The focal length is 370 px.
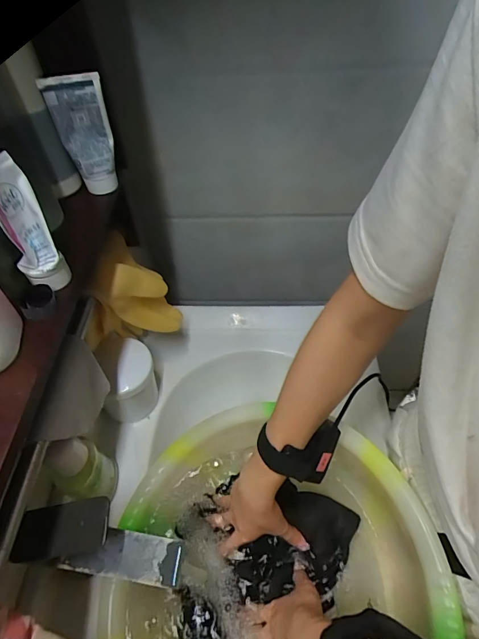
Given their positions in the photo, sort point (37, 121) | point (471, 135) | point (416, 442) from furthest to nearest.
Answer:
1. point (416, 442)
2. point (37, 121)
3. point (471, 135)

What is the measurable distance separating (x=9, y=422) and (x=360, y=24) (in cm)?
62.2

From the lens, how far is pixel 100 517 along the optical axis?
321mm

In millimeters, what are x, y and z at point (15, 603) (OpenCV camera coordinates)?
(-244, 310, 409)

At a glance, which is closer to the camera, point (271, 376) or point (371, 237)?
point (371, 237)

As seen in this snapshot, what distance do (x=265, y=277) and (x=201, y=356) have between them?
0.42 metres

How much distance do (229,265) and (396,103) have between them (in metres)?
0.49

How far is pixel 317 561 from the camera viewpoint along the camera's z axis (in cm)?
46.2

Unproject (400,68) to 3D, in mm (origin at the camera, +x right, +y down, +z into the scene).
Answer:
(263, -409, 609)

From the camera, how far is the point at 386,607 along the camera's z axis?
43.8 cm

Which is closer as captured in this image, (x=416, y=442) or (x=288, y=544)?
(x=416, y=442)

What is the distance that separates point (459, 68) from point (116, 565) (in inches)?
17.87

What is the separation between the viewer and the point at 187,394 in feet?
2.04

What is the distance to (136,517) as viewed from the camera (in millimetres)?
492

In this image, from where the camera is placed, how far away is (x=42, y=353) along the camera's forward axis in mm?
298

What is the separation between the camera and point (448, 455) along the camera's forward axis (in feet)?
0.89

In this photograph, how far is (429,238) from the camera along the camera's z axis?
9.42 inches

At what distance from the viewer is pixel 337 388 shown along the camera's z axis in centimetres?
36.3

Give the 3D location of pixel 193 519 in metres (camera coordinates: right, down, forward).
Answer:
(-0.061, 0.265, 0.497)

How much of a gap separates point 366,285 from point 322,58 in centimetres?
42.2

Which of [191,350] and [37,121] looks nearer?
[37,121]

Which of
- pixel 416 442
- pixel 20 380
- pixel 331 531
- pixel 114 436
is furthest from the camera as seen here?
pixel 114 436

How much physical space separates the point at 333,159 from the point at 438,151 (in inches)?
23.02
